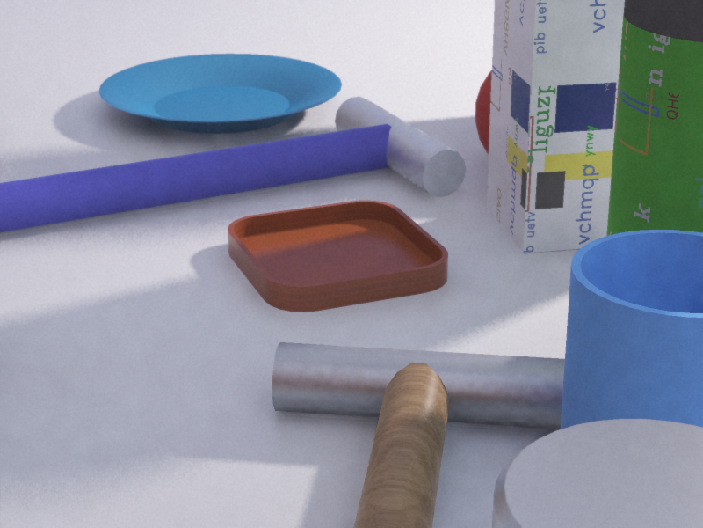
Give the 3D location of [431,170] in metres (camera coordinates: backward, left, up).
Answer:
(-0.758, -0.043, 0.050)

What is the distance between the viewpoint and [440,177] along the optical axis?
0.762m

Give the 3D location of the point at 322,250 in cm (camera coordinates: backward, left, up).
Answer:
(-69.2, 1.4, 0.7)

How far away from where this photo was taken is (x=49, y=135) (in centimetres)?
86.5

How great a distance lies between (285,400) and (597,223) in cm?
22.5

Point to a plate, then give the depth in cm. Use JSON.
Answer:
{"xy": [221, 91], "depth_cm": 93.8}

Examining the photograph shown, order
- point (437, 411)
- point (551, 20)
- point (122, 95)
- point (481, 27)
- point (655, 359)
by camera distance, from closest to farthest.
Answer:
point (655, 359) < point (437, 411) < point (551, 20) < point (122, 95) < point (481, 27)

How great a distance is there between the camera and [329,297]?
63.5 cm

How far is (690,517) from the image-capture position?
0.858 feet

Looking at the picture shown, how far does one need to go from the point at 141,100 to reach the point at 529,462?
2.175 feet

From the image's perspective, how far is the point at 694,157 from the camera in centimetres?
49.5

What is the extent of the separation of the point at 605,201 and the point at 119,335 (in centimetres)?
24.6

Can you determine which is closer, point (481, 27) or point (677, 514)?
point (677, 514)

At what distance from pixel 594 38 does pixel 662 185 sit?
0.169 metres

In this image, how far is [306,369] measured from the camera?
1.760 ft

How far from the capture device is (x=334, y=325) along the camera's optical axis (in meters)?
0.622

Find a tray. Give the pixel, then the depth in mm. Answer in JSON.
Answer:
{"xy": [336, 255], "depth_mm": 686}

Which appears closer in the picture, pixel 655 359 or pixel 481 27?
pixel 655 359

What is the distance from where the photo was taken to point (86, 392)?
567 millimetres
